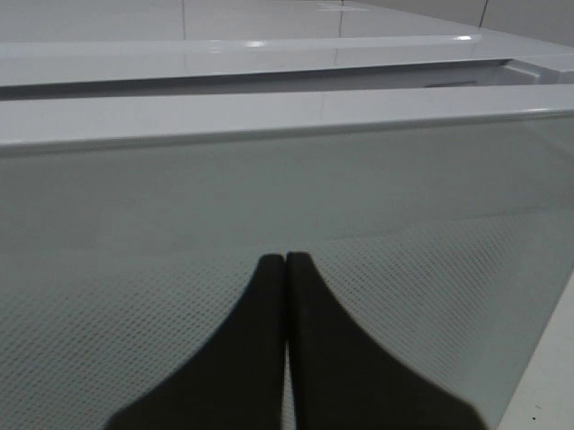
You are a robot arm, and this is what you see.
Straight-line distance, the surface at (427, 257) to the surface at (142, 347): 9.0 cm.
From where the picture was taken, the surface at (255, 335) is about 8.0 cm away.
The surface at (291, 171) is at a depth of 11.5 cm.
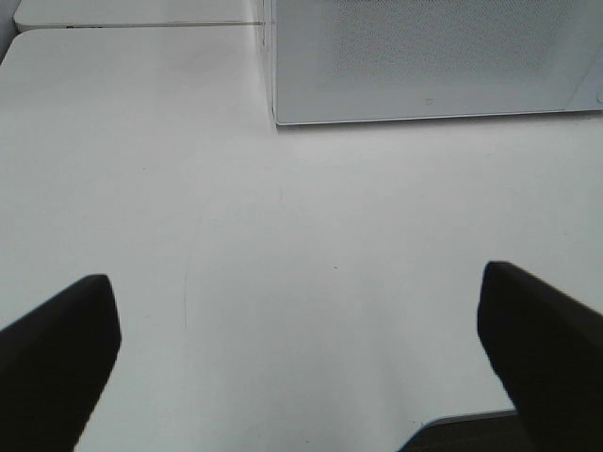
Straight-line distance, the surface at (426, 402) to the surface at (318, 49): 31.5 cm.
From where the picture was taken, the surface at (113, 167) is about 47.7 cm away.
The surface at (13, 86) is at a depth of 55.7 cm.
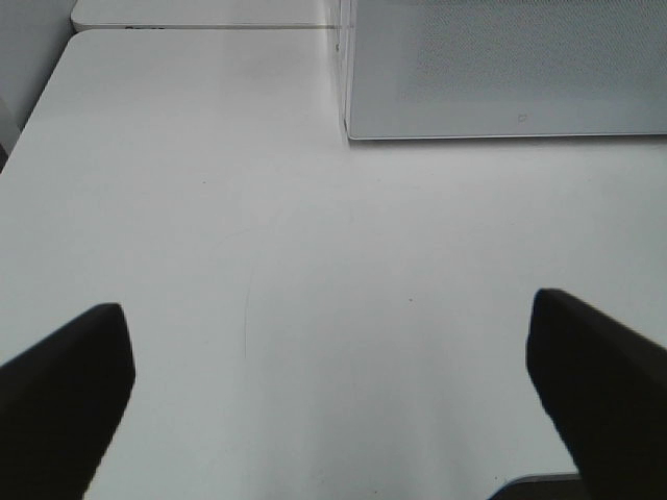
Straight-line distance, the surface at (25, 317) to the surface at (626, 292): 46.4 cm.
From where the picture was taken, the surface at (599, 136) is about 53.2 cm away.
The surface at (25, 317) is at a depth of 39.1 cm.
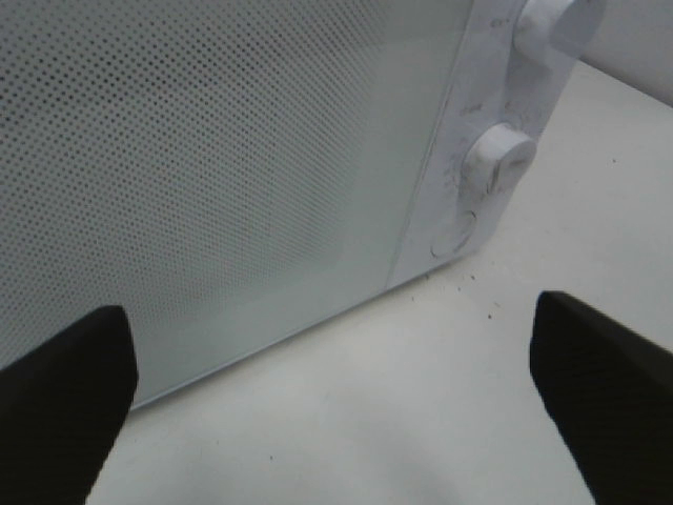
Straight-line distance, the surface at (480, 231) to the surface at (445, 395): 10.7 cm.
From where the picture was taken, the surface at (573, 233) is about 40.4 cm away.
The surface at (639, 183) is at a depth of 46.7 cm.
